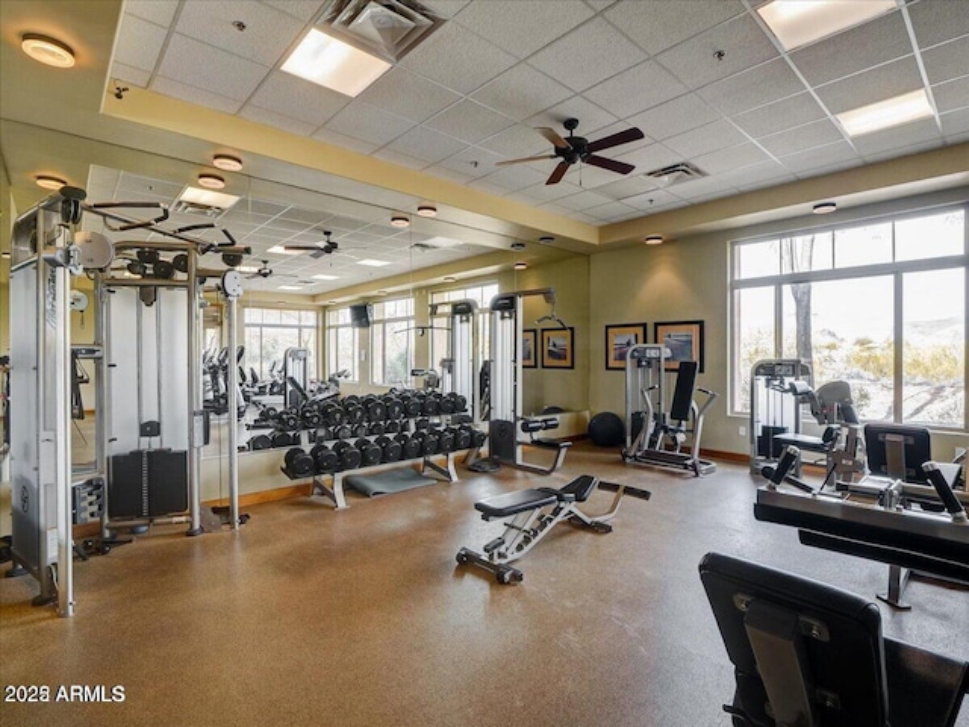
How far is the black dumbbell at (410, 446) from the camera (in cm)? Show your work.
Endpoints: (393, 439), (420, 439)
Real span ≈ 27.0 cm
Span in the image = 420 - 393 = 27 px
Focal length ≈ 510 px
Depth = focal length × real span / span in the image = 510 × 27.0 / 27 = 510.0 cm
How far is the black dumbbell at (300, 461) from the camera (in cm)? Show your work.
Endpoints: (283, 463), (314, 463)
Real span ≈ 27.3 cm
Span in the image = 314 - 283 = 31 px
Depth = focal length × real span / span in the image = 510 × 27.3 / 31 = 449.1 cm
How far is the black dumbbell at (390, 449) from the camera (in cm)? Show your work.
Endpoints: (377, 444), (401, 444)
Real span ≈ 24.6 cm
Span in the image = 401 - 377 = 24 px
Depth = focal length × real span / span in the image = 510 × 24.6 / 24 = 522.8 cm
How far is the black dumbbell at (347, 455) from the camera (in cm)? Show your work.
Endpoints: (344, 440), (344, 471)
Real span ≈ 28.3 cm
Span in the image = 471 - 440 = 31 px
Depth = focal length × real span / span in the image = 510 × 28.3 / 31 = 465.6 cm
